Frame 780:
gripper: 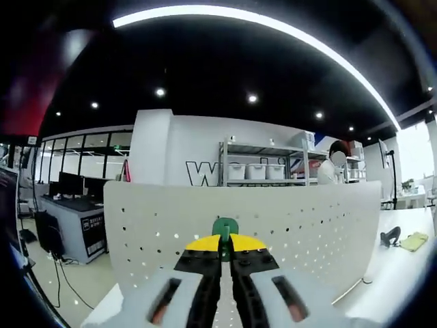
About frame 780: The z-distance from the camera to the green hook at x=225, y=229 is 12.0 cm.
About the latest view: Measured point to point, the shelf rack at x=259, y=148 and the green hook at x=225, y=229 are 241.6 cm apart.
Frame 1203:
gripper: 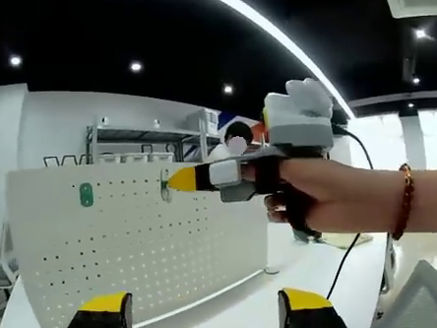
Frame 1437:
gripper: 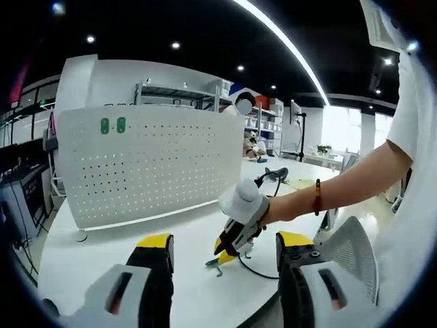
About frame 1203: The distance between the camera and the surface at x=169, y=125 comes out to 340.3 cm.
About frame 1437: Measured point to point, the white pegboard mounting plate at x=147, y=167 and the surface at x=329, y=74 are 462.9 cm apart.
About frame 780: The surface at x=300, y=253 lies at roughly 18.0 cm from the camera.
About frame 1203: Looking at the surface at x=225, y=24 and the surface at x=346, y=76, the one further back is the surface at x=346, y=76.
